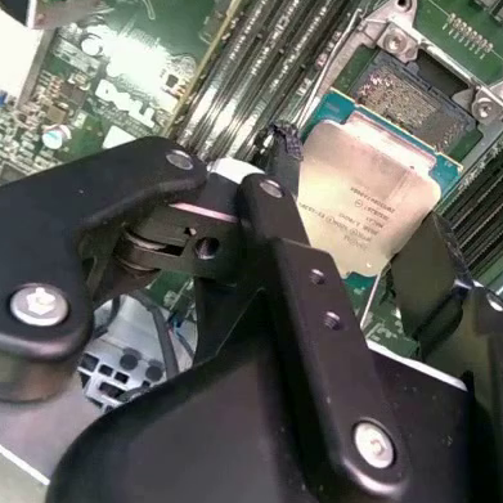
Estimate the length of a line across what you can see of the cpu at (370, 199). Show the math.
True size ≈ 4.1 cm
Edges: (303, 157), (415, 228)
Apparent size = √((415 − 303)² + (228 − 157)²) = 133 px
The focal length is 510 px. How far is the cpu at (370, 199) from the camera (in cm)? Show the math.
Depth = focal length × true size ÷ apparent size = 510 × 4.1 ÷ 133 = 15.7 cm
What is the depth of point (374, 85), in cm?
20.8
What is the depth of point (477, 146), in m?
0.22
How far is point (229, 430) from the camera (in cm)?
6.3
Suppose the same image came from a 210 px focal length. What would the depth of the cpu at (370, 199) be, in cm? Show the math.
Depth = focal length × true size ÷ apparent size = 210 × 4.1 ÷ 133 = 6.5 cm
